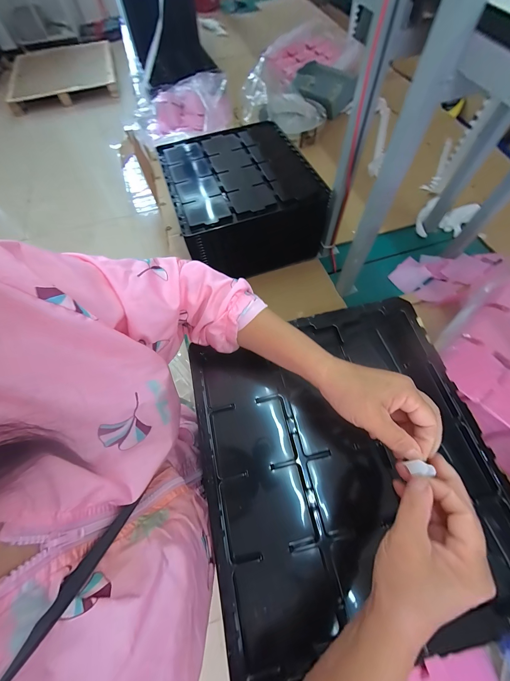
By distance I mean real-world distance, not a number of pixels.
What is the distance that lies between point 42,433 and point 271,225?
551mm

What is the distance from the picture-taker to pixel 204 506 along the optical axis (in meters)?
0.32

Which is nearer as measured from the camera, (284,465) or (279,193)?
(284,465)

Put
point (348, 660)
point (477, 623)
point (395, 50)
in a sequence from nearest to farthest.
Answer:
point (348, 660)
point (477, 623)
point (395, 50)

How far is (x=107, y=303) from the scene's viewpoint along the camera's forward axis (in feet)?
0.69

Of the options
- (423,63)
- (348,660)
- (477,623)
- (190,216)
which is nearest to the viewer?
(348,660)

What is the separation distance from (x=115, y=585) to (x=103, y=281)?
22.3cm

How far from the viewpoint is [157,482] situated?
0.27 m

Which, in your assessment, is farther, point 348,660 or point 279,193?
point 279,193

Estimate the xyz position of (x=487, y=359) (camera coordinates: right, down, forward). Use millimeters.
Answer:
(405, 34, 443)

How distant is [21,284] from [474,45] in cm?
50.8

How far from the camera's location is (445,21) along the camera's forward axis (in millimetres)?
269

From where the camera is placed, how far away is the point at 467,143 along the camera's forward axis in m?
0.63

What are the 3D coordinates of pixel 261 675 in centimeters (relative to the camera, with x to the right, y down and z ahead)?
(0.6, 31.1, 23.6)

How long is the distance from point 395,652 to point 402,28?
0.70 meters

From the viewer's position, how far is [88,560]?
0.17 metres

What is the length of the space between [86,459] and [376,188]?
537 millimetres

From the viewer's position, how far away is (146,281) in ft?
0.78

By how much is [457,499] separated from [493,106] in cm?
80.5

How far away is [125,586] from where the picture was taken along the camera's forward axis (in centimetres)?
17.7

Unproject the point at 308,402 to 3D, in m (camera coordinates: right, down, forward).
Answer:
(0.088, 0.102, 0.420)

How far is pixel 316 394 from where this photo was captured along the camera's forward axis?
16.22 inches

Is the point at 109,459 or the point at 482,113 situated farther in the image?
the point at 482,113
